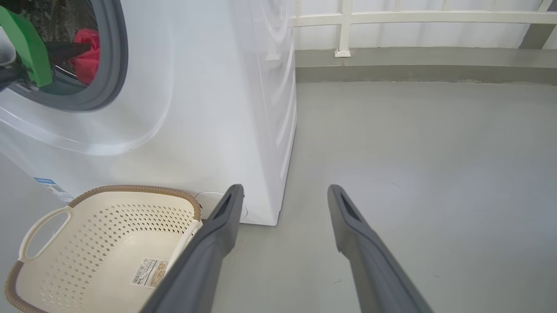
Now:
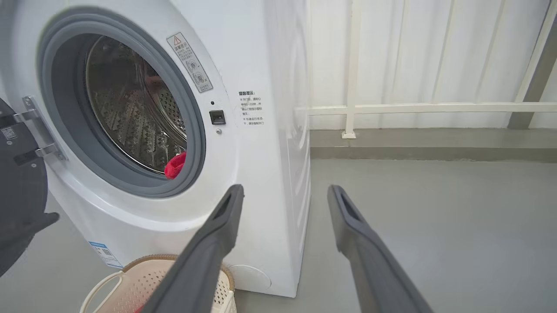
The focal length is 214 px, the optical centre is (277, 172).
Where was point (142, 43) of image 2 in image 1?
out of view
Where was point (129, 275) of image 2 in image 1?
[79, 211]
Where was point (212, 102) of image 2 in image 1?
out of view
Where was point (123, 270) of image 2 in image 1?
[70, 205]
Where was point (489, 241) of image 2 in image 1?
[490, 164]
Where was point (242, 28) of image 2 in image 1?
out of view
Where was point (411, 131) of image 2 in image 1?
[414, 49]
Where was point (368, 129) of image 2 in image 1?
[365, 48]
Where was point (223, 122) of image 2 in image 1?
out of view
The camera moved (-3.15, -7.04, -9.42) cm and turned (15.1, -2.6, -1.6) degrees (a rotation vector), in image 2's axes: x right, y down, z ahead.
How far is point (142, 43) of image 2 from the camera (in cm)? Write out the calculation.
Same point in image 1: out of view, so can't triangulate
Depth by eye ≈ 29.5 cm
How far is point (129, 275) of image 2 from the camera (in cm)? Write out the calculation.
Same point in image 1: (79, 211)
Lens distortion: small
Corrected for the turn = (79, 211) rotated by (-15.1, 2.6, 1.6) degrees = (79, 265)
Parallax in x = 79 − 129 = -50 px
Pixels from centre = 79 − 277 = -198 px
Depth = (focal length × move right − pixels from centre × move ahead) ÷ parallax = (214 × (-3.15) − (-198) × (-9.42)) ÷ (-50) = (-674.1 − 1865.16) ÷ (-50) = -2539.26 ÷ (-50) = 50.8 cm
